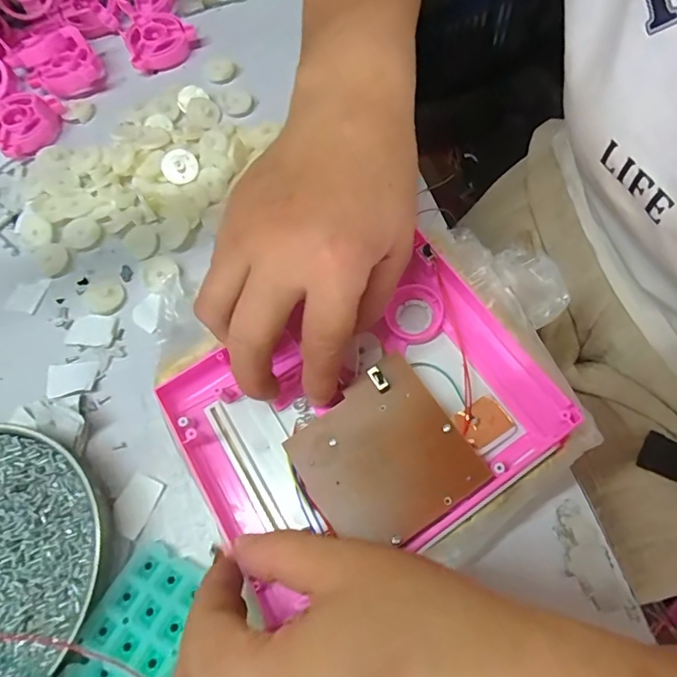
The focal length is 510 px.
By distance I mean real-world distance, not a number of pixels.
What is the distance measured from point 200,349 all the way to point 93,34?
0.323 m

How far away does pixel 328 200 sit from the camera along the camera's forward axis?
20.0cm

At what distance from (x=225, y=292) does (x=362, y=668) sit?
0.469 ft

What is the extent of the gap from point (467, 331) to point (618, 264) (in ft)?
0.446

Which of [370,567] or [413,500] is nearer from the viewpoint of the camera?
[370,567]

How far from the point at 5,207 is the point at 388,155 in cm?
29.2

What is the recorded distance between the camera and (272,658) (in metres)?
0.157

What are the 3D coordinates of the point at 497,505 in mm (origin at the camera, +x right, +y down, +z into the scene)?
(71, 74, 228)

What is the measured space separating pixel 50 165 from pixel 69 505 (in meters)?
0.237

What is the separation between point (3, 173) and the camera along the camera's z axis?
14.61 inches

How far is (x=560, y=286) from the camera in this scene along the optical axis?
270mm

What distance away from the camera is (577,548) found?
0.253m

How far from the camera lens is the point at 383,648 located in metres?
0.151

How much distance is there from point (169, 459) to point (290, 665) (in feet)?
0.525

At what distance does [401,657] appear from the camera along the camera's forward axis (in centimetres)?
15.0

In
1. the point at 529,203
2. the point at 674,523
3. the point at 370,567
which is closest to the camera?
the point at 370,567

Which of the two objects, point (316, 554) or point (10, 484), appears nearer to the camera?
point (316, 554)

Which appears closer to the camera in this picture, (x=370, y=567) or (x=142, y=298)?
(x=370, y=567)

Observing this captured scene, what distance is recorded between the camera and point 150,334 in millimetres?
318

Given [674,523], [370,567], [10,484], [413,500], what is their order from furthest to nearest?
[674,523], [10,484], [413,500], [370,567]

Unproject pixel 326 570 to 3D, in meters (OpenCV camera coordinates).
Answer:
(-0.004, 0.080, 0.182)

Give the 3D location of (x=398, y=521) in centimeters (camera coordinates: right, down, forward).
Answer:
(2.7, 8.0, 22.8)

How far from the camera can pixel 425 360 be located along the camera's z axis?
263mm
